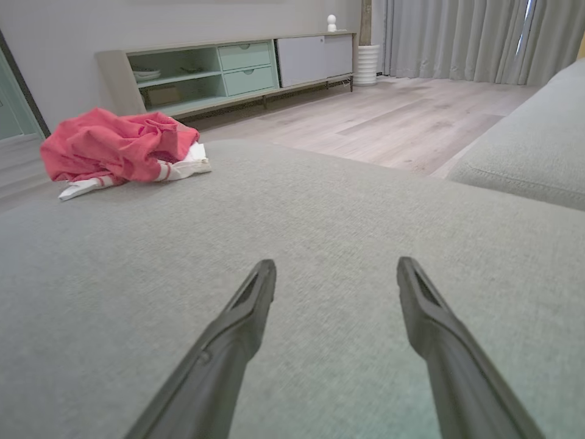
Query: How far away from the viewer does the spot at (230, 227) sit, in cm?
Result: 28.0 cm
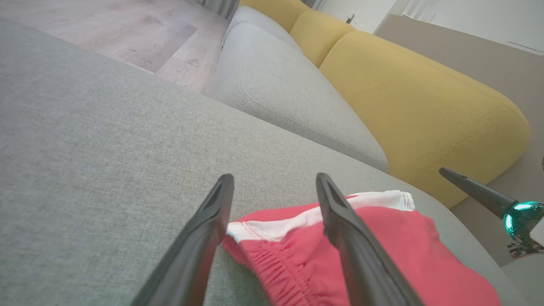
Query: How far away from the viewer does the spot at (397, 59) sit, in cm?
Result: 91.6 cm
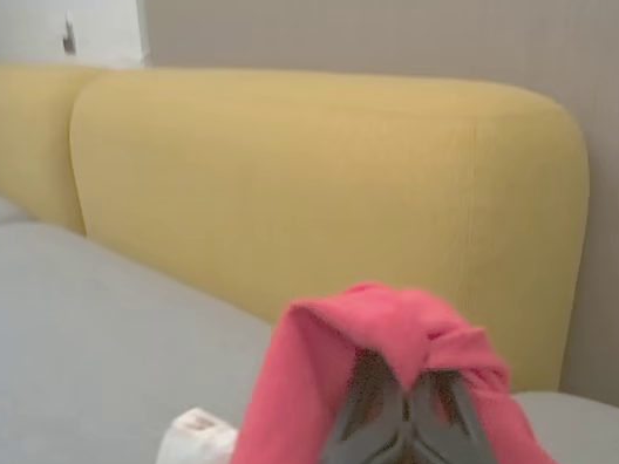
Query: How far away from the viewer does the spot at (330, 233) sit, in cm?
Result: 77.9 cm
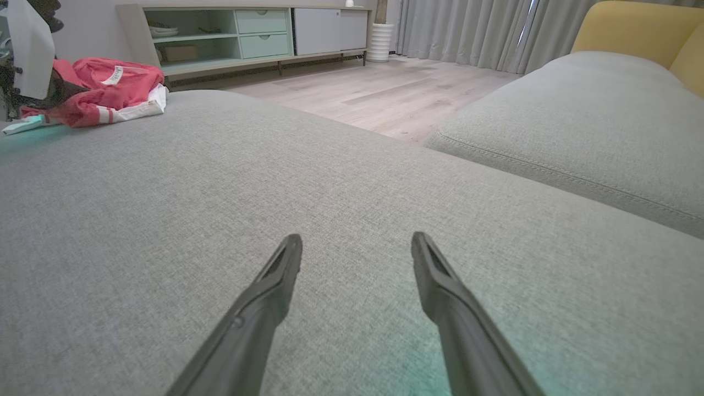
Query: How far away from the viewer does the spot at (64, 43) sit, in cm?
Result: 142.9 cm
